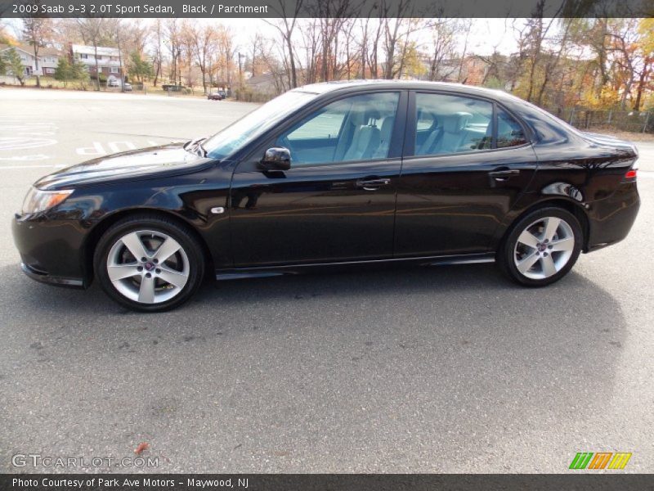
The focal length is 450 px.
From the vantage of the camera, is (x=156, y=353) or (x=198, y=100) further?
(x=198, y=100)

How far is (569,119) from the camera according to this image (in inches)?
1142

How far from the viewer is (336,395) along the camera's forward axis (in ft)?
8.16

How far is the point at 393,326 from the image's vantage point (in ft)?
10.6

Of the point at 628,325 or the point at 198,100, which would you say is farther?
the point at 198,100

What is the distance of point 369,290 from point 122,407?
207 centimetres

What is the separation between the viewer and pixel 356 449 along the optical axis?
6.94 feet

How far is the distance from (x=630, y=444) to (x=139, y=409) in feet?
7.99

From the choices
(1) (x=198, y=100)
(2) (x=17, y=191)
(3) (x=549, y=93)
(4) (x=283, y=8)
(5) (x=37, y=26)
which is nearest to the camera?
(2) (x=17, y=191)

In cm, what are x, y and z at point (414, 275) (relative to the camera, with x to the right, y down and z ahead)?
(79, 27, 412)

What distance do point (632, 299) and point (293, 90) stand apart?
343cm

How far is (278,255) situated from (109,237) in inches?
46.6

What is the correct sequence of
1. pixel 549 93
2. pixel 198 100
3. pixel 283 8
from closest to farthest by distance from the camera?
pixel 549 93 < pixel 283 8 < pixel 198 100

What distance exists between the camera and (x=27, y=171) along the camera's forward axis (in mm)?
8117

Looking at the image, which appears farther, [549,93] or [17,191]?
[549,93]

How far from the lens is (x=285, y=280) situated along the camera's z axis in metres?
3.96

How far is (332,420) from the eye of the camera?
2.30 meters

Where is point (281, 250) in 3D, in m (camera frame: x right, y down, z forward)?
(-0.34, 0.03, 3.41)

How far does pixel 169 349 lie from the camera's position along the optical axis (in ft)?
9.45

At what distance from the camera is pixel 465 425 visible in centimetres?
229

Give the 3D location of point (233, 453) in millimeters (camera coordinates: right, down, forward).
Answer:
(-428, 951, 2078)

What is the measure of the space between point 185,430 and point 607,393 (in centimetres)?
229

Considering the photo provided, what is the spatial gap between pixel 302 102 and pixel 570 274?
9.49 feet
